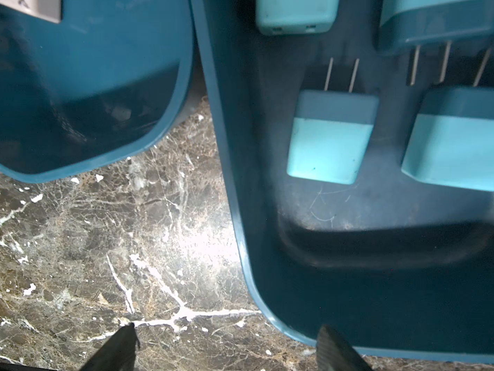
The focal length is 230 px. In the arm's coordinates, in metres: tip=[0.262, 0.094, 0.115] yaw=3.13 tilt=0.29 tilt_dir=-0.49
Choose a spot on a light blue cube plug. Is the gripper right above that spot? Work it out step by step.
Light blue cube plug: pixel (475, 125)
Going straight down, the gripper lands at: (242, 275)
Error right in the picture: about 0.106 m
Error up in the picture: about 0.075 m
Picture right, in the arm's axes = (cos(yaw), sin(yaw)) = (cos(3.13), sin(3.13)) = (-1.000, 0.012)
Picture up, in the arm's axes = (-sin(yaw), cos(yaw)) = (-0.012, -1.000)
Move = error right * picture right + error up * picture up = 0.106 * (-1.000, 0.012) + 0.075 * (-0.012, -1.000) = (-0.107, -0.074) m
Goal = tip + move = (0.262, 0.094) + (-0.107, -0.074) = (0.155, 0.020) m
Length of the move = sqrt((-0.107)^2 + (-0.074)^2) = 0.130 m
Lined up (within 0.02 m)? 0.130 >= 0.02, so no
